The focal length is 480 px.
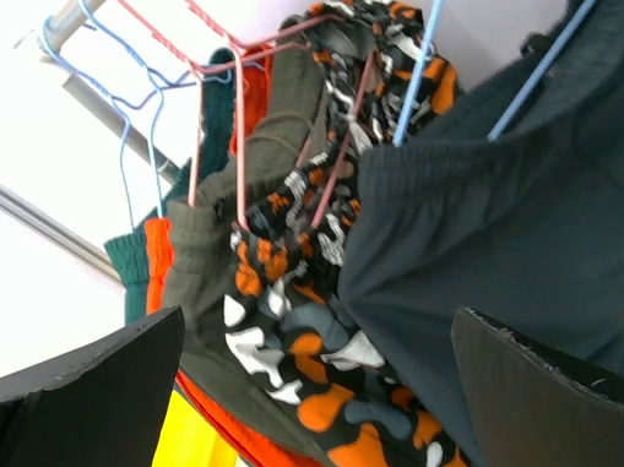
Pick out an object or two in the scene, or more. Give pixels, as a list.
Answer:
- pink hangers (242, 117)

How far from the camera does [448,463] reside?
331mm

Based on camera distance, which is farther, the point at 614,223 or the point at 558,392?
the point at 614,223

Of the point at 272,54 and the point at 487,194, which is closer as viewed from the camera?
the point at 487,194

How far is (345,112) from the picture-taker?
360 millimetres

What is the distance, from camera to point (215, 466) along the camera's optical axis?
2.032 ft

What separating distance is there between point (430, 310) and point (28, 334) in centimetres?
84.7

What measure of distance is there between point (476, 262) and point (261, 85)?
0.812 feet

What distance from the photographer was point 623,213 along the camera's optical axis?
364 mm

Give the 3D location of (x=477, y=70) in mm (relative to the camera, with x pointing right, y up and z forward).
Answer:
(229, 228, 654)

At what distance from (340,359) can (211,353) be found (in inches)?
3.50

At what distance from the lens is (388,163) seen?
0.259 metres

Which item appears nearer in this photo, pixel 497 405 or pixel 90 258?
pixel 497 405

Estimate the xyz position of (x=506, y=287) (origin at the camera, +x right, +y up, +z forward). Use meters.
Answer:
(0.135, -0.035, 0.326)

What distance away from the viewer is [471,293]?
31.2 centimetres

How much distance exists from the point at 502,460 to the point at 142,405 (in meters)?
0.087

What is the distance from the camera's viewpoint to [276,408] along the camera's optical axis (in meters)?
0.318

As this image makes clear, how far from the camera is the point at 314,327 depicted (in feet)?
0.967
